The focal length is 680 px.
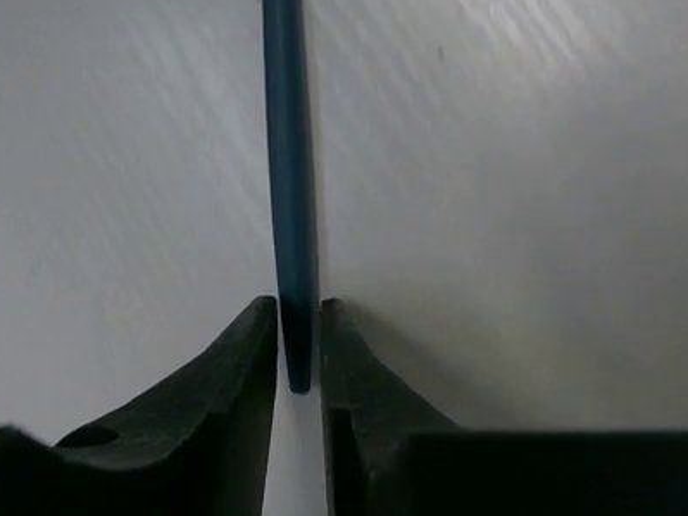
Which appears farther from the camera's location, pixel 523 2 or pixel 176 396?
pixel 523 2

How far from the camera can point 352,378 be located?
0.318 ft

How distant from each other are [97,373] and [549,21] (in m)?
0.137

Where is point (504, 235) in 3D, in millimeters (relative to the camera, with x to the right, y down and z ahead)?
(32, -5, 136)

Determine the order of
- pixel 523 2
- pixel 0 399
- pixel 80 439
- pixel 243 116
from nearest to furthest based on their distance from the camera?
pixel 80 439
pixel 523 2
pixel 243 116
pixel 0 399

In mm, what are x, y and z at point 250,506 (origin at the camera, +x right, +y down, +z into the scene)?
(-15, 39, 107)

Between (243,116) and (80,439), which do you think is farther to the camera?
(243,116)

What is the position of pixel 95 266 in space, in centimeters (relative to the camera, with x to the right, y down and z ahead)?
(-6.3, 0.2, 17.0)

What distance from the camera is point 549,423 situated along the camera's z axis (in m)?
0.140

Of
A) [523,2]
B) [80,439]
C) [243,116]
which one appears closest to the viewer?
[80,439]

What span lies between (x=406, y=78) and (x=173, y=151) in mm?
58

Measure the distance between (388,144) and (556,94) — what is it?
0.034 metres

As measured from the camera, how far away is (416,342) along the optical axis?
0.479ft

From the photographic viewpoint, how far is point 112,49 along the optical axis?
6.17 inches

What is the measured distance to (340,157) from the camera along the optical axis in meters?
0.144

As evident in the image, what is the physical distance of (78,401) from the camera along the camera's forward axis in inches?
7.11

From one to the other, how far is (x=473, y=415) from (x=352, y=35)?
8.3 cm

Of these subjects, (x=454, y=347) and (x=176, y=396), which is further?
(x=454, y=347)

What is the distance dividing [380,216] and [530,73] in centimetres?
4.1

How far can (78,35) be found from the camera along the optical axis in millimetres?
159

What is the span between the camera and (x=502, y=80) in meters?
0.130

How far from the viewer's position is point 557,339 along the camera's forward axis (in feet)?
0.447

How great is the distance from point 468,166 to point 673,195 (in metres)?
0.038
